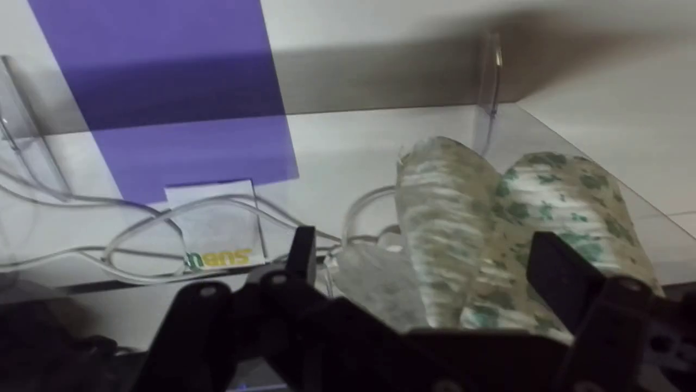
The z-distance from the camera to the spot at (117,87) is 51.2 centimeters.
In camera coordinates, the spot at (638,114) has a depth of 61.7 centimeters.
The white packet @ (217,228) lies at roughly 62.1 centimeters from the camera.
